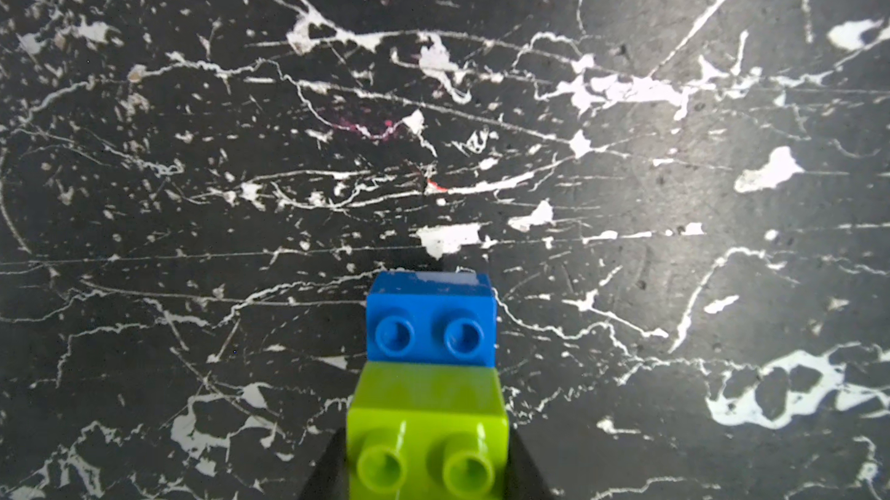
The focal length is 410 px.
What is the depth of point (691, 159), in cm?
12.7
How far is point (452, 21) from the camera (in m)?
0.124
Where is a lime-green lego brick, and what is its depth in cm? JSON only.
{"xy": [426, 416], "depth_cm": 8.1}
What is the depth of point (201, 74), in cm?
13.0
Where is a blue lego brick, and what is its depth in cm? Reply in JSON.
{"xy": [430, 311], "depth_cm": 9.9}
